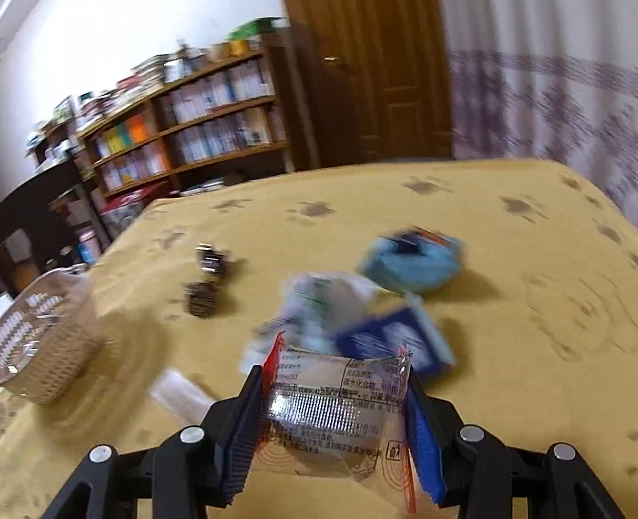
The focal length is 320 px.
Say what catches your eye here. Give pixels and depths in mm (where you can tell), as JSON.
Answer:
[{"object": "basket", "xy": [40, 342]}, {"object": "small clear packet", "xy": [177, 390]}, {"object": "white-green bag", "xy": [324, 300], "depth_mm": 240}, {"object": "blue cracker pack", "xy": [398, 342], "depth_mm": 198}, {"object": "yellow paw-print cloth", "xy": [545, 363], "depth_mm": 176}, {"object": "light-blue bag", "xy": [411, 263], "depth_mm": 239}]

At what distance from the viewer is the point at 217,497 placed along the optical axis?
0.057 metres

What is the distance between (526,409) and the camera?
0.155 meters

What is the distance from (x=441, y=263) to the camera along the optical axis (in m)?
0.233

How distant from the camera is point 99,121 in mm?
1707

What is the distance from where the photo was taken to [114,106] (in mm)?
1636

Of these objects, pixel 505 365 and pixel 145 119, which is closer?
pixel 505 365

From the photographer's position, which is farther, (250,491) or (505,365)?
(505,365)

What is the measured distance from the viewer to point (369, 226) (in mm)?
370

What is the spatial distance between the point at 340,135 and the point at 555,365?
173.0 cm

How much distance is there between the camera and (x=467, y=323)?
0.737 feet

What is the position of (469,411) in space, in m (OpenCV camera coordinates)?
(0.093, 0.092, 0.167)

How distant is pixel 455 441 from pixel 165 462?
2.82 inches

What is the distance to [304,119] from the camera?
1.678m

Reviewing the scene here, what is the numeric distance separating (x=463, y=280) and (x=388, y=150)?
1.586m

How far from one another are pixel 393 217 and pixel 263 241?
0.159 m

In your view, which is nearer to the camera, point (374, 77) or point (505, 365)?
point (505, 365)

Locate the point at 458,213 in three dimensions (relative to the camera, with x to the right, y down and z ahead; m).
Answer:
(0.163, -0.056, 0.354)
